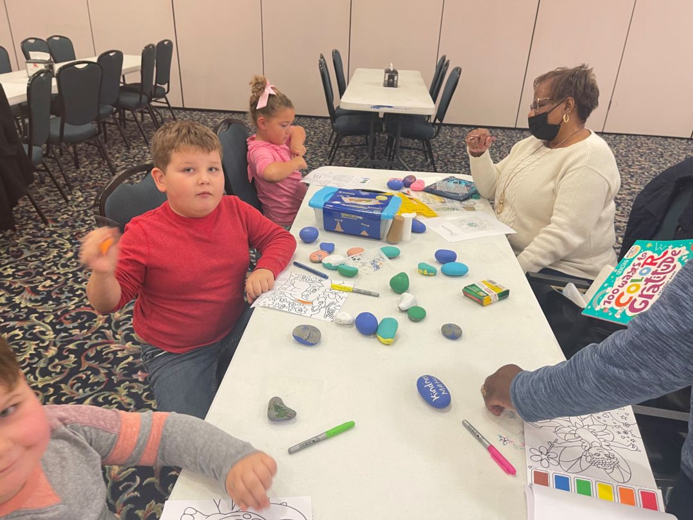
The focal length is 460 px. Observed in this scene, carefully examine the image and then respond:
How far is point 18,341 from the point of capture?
2.17 metres

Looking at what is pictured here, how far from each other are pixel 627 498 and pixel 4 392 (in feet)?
3.11

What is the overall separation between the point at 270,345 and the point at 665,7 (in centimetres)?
650

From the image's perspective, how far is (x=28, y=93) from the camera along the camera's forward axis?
117 inches

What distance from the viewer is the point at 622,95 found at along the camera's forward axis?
5.79 metres

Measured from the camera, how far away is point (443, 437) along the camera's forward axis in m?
0.84

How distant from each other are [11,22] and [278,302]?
712 cm

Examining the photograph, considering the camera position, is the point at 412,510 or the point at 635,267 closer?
the point at 412,510

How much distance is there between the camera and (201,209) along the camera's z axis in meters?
1.24

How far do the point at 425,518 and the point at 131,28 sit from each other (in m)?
6.85

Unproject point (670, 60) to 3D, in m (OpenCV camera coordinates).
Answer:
(3.91, -2.42, 5.56)

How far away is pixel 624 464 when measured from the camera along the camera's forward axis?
31.9 inches

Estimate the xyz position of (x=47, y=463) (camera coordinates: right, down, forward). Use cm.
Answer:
(-46, 32, 71)

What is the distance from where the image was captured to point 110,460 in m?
0.79

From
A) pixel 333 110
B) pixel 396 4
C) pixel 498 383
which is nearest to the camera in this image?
pixel 498 383

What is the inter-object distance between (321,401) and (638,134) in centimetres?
676

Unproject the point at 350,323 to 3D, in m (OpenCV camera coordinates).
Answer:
(0.01, 0.16, 1.12)

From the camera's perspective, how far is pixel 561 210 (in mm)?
1643

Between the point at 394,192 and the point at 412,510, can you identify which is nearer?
the point at 412,510

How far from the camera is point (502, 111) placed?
19.6 feet

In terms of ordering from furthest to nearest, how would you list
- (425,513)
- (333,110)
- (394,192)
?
(333,110)
(394,192)
(425,513)

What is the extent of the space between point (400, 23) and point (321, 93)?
1.28 meters

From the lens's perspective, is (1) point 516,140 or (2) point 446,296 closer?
(2) point 446,296
